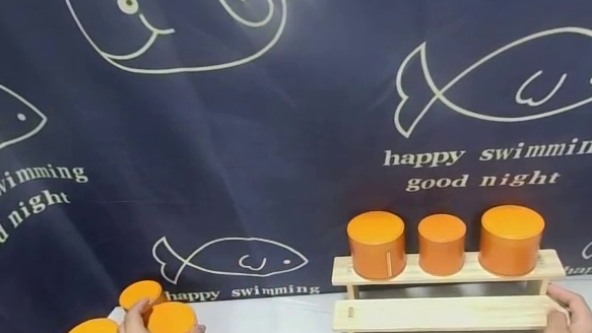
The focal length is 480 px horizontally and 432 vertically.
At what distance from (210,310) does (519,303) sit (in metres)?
0.470

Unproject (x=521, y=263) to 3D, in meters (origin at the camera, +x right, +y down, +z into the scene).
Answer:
(0.284, 0.134, 0.569)

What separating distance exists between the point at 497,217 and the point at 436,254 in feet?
0.299

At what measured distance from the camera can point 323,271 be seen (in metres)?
0.701

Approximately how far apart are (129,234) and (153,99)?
26.6cm

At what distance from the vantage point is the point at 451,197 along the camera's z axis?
1.960 feet

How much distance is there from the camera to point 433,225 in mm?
581

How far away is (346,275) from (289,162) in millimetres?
193

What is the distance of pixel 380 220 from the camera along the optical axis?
0.600 meters

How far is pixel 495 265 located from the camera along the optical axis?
57.6cm

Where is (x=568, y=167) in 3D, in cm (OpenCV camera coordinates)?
(31.9, 0.0, 53.8)

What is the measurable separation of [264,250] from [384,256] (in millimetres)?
188

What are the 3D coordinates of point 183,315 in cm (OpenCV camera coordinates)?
(-14.2, 21.1, 59.8)

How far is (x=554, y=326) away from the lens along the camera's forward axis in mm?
509

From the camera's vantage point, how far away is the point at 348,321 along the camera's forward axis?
1.996 feet

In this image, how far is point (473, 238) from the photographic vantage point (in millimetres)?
622

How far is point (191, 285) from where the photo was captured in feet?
2.521

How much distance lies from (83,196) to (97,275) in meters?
0.166
